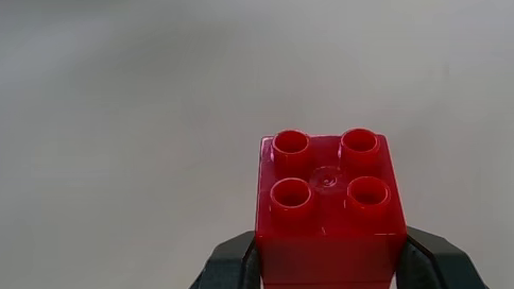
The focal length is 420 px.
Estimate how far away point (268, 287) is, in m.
0.097
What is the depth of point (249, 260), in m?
0.077
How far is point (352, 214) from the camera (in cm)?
8.9
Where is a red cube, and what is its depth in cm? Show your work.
Position in the image: (329, 220)
Edges: (256, 224), (403, 221)
Span in pixels = √((403 − 256)² + (224 − 221)²) = 147 px
Actual span ≈ 3.1 cm
Distance = focal length × actual span ÷ span in pixels = 420 × 3.1 ÷ 147 = 8.9 cm
